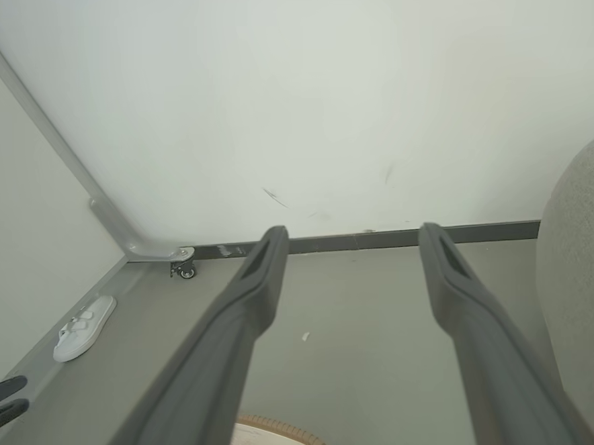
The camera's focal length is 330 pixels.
### Depth of the point at <478, 394> from the viewer?
[A] 129 millimeters
[B] 65 millimeters
B

### What is the distance between the point at <478, 394> and the point at <20, 278>, measured point to point?
[A] 877 millimeters
[B] 1805 millimeters
A

### From where this photo was taken, how far away is the point at <499, 11>?
[A] 215 millimeters
[B] 402 millimeters
B

### Is the point at <476, 7> at less than 300 millimeters from the camera?
[A] No
[B] Yes
A

### Is the gap between the camera and the point at <497, 233> smaller than 790 millimeters?
[A] Yes
[B] No
A

### Could you check if the point at <20, 278> is closer to the camera than 560 millimeters?
[A] No
[B] Yes
A

